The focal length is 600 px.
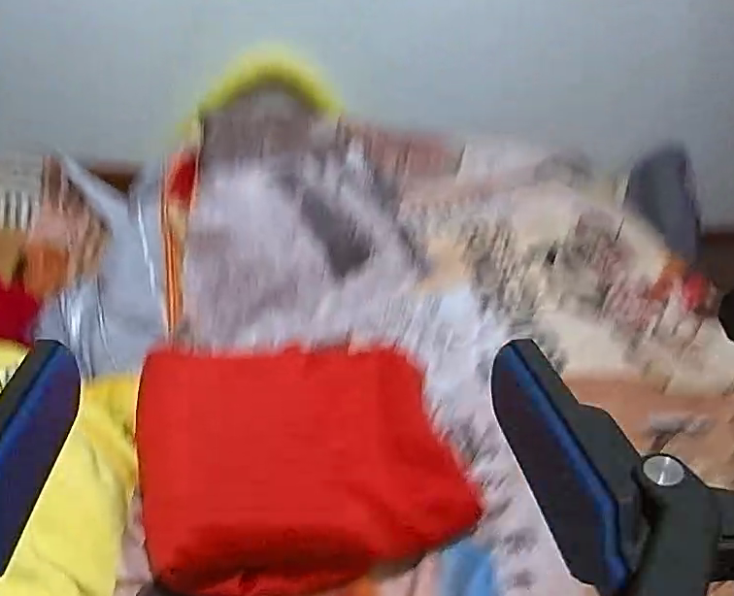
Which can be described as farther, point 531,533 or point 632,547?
point 531,533

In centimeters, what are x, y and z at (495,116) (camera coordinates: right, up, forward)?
(38.3, 51.0, 164.2)

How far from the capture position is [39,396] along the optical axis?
97 mm

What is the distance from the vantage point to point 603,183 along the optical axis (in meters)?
0.994

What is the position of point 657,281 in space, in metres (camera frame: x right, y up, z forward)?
(0.419, 0.008, 0.785)

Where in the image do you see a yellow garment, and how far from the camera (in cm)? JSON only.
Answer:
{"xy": [51, 545], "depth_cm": 33.6}

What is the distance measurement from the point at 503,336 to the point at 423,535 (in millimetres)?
254

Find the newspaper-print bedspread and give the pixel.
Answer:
[576, 302]

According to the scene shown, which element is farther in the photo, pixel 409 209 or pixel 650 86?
pixel 650 86

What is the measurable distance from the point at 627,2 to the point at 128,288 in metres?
1.592

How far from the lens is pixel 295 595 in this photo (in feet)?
1.247

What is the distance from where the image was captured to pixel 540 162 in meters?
0.918

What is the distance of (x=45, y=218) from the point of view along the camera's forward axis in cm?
91.4

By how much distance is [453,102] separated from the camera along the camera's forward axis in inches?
62.95

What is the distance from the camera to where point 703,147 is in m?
1.798

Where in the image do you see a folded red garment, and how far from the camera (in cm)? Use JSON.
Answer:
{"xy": [299, 462], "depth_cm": 42.1}

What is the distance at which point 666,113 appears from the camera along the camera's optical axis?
1704mm

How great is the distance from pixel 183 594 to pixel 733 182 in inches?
88.20

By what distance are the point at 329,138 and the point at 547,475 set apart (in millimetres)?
783

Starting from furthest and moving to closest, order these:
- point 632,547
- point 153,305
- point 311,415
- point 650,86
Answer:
point 650,86
point 153,305
point 311,415
point 632,547
